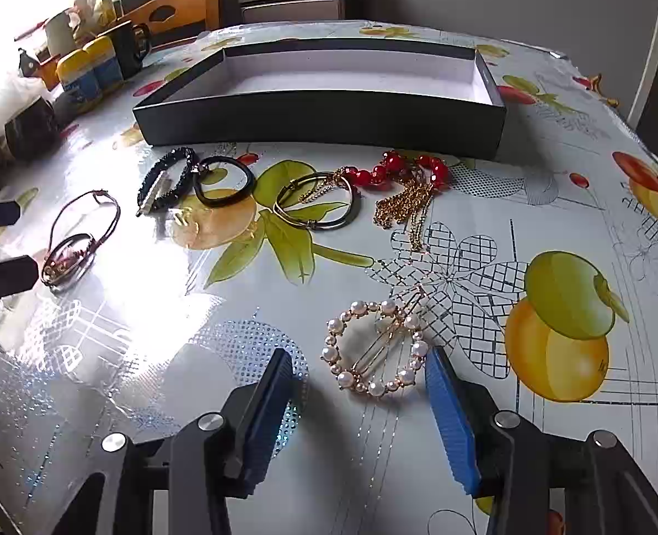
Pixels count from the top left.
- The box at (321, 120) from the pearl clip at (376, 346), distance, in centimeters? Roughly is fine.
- ~16 centimeters
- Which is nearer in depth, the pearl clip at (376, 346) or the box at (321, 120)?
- the pearl clip
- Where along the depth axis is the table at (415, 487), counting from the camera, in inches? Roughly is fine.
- ~4 inches
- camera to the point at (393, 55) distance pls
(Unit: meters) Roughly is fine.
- ~0.31 meters
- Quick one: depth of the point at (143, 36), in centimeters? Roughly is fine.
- ~47 centimeters
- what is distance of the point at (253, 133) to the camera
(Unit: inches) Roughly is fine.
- ~9 inches
